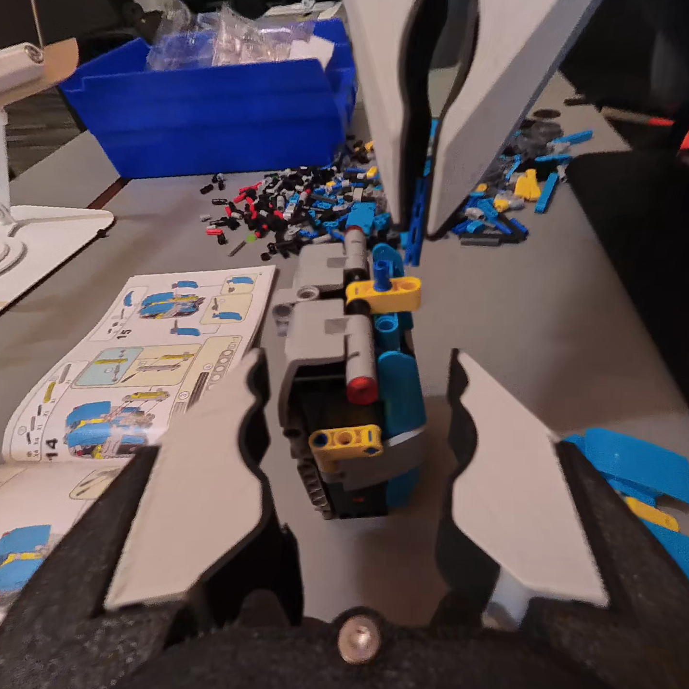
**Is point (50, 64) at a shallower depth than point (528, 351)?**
No.

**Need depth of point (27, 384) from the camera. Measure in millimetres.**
278mm.

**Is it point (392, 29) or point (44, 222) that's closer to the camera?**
Point (392, 29).

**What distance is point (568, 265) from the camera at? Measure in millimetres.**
300mm.

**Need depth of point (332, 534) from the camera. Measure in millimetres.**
176mm.

